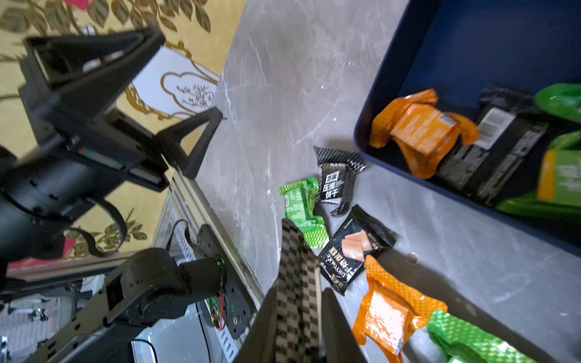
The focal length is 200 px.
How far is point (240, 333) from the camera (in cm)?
32.0
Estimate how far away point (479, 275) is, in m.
0.163
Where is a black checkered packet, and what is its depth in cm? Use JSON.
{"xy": [297, 341], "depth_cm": 7.1}
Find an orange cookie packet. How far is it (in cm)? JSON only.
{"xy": [396, 310], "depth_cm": 18.2}
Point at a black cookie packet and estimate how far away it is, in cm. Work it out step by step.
Position in the image: (362, 237)
Edge pixels: (330, 282), (377, 220)
Size in pixels = √((377 - 330)² + (282 - 220)²) = 78 px
Actual size ≈ 8.1 cm
Depth = focal length × actual size / size in pixels = 200 × 8.1 / 78 = 20.8 cm
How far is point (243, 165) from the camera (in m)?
0.374
